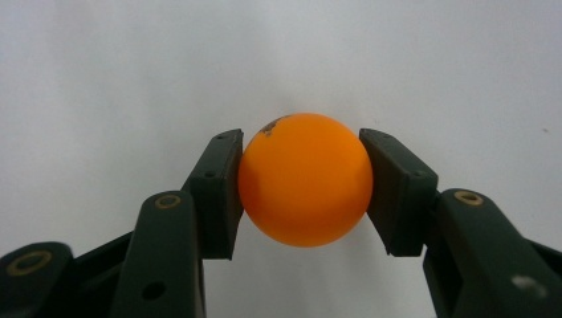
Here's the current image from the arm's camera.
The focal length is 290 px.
Question: Find the depth of the spot at (145, 166).
Answer: 13.8 centimetres from the camera.

Question: Find the depth of the orange ball at (305, 190).
Answer: 8.2 centimetres from the camera.

Question: Find the depth of the spot at (464, 129).
Answer: 12.6 centimetres from the camera.

Question: Find the depth of the spot at (540, 111).
Answer: 12.3 centimetres from the camera.

